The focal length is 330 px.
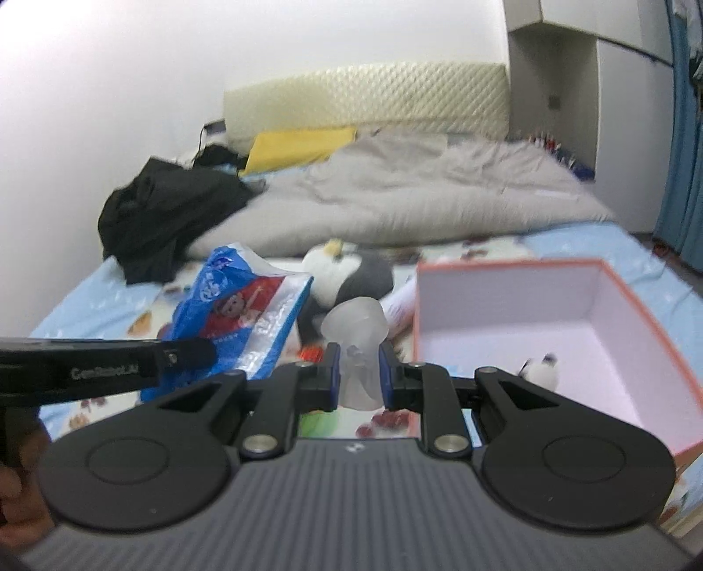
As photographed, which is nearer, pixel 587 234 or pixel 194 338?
pixel 194 338

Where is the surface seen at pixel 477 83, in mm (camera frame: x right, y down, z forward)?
(726, -1139, 1638)

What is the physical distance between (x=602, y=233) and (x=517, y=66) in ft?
4.909

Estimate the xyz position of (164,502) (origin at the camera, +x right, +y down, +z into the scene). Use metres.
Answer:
(-0.031, 0.037, 0.035)

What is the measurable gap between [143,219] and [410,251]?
696 mm

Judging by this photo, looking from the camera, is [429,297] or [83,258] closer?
[429,297]

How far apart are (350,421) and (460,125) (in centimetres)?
186.6

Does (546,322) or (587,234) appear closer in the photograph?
(546,322)

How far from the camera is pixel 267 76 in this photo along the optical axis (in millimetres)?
1776

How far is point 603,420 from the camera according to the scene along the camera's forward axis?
52 mm

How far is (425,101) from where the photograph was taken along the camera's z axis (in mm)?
1730

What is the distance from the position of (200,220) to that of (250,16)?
5.595ft

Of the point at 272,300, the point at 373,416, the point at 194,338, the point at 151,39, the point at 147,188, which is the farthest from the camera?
the point at 151,39

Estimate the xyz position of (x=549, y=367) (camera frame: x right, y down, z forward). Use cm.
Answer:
(21.9, 10.9, 31.4)

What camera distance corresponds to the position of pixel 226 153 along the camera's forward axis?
1.859m

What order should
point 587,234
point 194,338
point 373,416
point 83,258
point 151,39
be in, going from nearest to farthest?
point 194,338 < point 373,416 < point 587,234 < point 83,258 < point 151,39

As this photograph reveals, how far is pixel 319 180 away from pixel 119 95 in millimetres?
1479

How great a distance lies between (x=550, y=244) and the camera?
26.96 inches

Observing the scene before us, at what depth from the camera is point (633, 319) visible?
311 mm

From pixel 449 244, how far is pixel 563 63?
71.36 inches

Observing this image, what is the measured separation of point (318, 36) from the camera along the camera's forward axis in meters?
1.633

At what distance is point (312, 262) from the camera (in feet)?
1.713

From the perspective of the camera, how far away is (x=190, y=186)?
2.814ft
